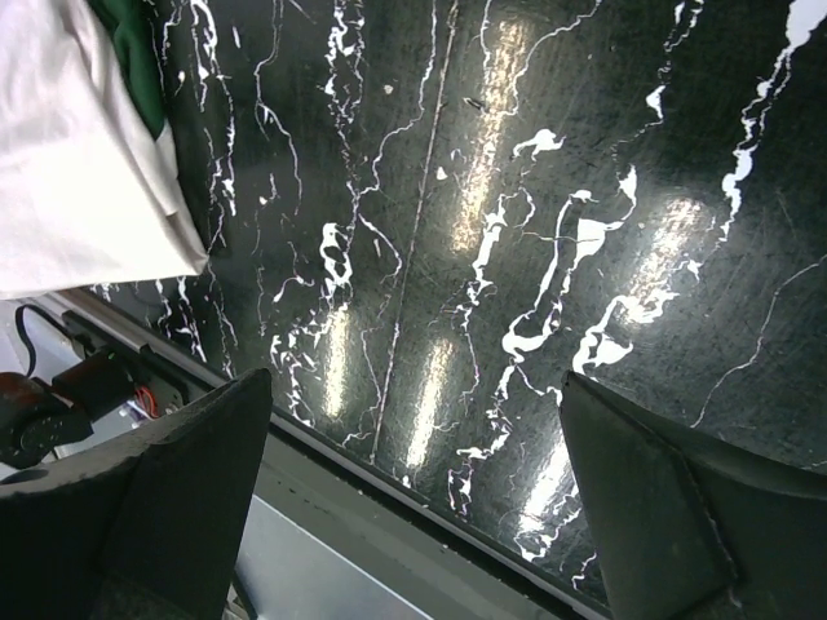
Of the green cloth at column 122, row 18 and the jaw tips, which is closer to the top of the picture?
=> The green cloth at column 122, row 18.
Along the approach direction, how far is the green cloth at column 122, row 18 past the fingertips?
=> ~10 in.
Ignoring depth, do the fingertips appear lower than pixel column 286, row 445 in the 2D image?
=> No.
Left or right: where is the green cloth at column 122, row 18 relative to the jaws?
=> Left.
